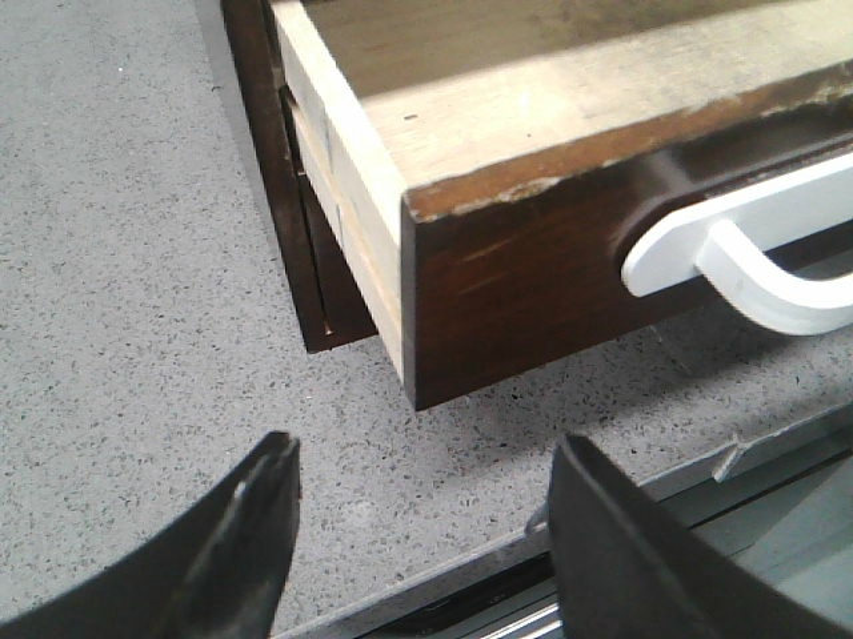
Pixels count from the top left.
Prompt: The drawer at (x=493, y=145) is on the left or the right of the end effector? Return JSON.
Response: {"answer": "right"}

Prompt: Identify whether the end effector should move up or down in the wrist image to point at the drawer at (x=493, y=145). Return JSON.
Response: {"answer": "up"}

